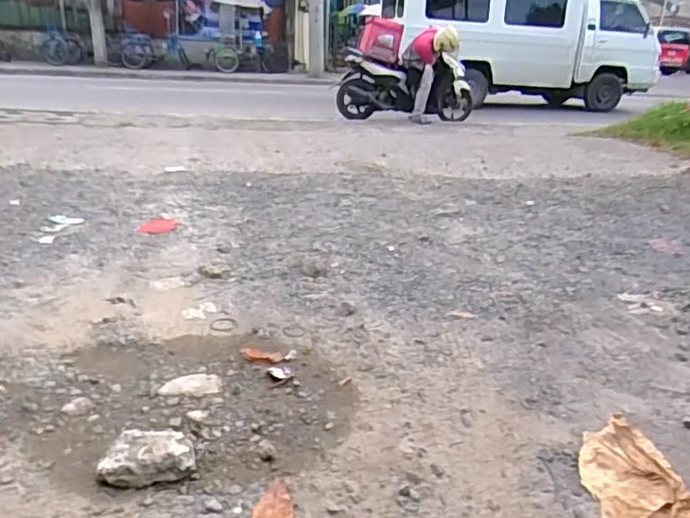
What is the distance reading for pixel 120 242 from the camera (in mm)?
2740

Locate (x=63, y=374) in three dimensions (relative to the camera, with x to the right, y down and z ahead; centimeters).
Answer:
(-78.2, 32.0, 162.4)

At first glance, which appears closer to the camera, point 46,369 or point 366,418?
point 366,418

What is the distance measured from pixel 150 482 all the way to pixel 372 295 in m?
1.208

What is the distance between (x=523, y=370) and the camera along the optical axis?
5.682 ft

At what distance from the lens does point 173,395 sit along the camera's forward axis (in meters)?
1.548

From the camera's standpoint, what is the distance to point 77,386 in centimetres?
156.6

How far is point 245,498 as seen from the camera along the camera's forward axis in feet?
3.950

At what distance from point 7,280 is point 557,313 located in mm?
2080

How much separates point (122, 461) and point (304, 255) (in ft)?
5.064

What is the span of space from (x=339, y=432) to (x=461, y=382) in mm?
438

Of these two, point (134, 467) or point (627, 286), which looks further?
point (627, 286)

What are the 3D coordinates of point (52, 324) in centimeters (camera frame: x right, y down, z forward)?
(-95.9, 21.6, 192.1)

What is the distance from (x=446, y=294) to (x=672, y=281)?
40.73 inches

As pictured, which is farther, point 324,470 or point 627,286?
point 627,286

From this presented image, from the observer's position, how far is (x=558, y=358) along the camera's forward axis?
177.9 centimetres

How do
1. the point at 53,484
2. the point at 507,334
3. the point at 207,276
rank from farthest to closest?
the point at 207,276, the point at 507,334, the point at 53,484

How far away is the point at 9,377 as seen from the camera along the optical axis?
62.67 inches

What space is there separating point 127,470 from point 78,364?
1.886ft

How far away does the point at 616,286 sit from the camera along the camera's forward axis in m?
2.505

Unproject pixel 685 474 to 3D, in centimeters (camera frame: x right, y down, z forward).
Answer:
(77.2, 48.8, 132.6)

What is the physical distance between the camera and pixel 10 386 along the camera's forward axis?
1550 mm

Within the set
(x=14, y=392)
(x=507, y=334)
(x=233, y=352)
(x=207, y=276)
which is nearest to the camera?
(x=14, y=392)
